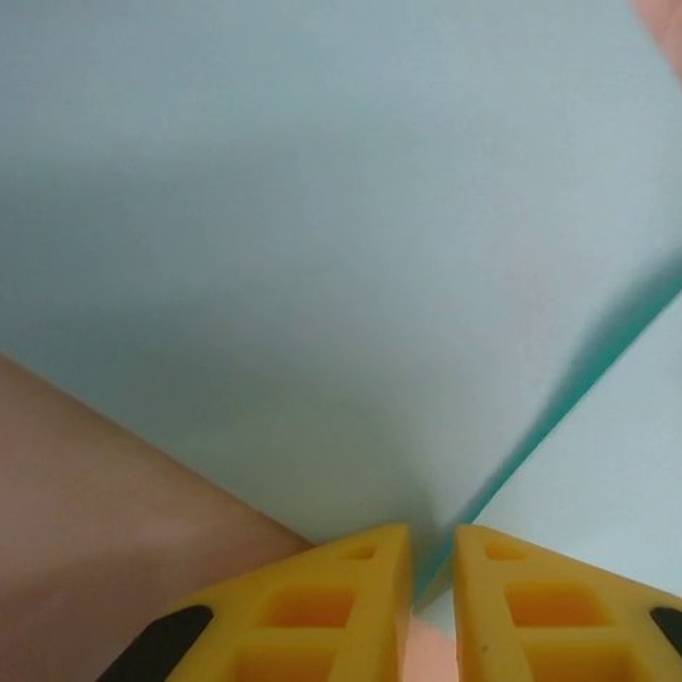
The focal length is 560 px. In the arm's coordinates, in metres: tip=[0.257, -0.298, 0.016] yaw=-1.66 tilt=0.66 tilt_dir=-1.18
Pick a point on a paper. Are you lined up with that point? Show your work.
Paper: at (318, 242)
Spot straight below the gripper: (418, 540)
Gap right in the image: about -0.017 m
Gap up in the image: about 0.051 m
Image right, in the arm's axes = (cos(yaw), sin(yaw)) = (cos(-1.66), sin(-1.66)) = (-0.089, -0.996)
Image up, in the arm's axes = (-sin(yaw), cos(yaw)) = (0.996, -0.089)
Move = gap right * image right + gap up * image up = -0.017 * (-0.089, -0.996) + 0.051 * (0.996, -0.089) = (0.052, 0.012) m
New position = tip + move = (0.257, -0.298) + (0.052, 0.012) = (0.309, -0.286) m
Length of the move = sqrt(0.052^2 + 0.012^2) = 0.053 m
Lined up (within 0.02 m)? 0.053 >= 0.02, so no
